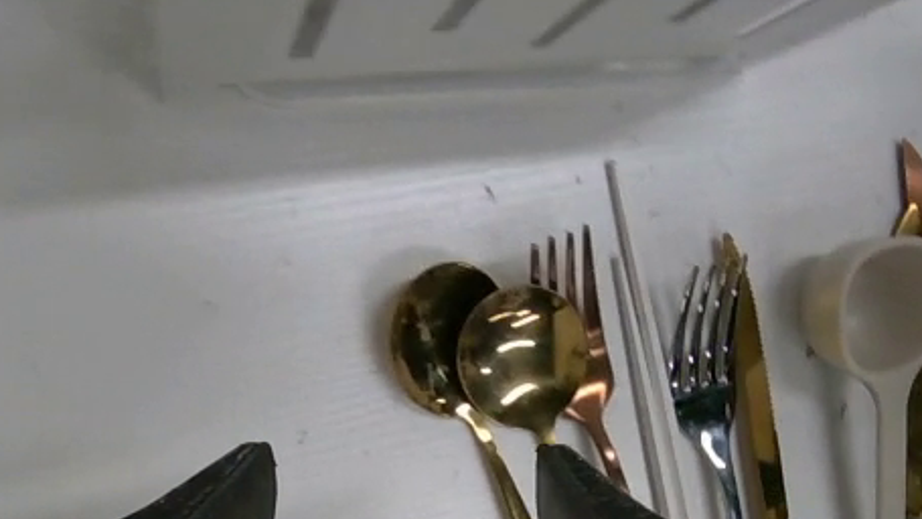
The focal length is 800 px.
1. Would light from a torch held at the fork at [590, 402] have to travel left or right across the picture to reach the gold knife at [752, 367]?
right
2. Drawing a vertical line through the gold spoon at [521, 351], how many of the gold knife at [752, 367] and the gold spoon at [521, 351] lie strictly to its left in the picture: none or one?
none
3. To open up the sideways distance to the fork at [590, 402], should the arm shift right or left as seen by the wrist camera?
left
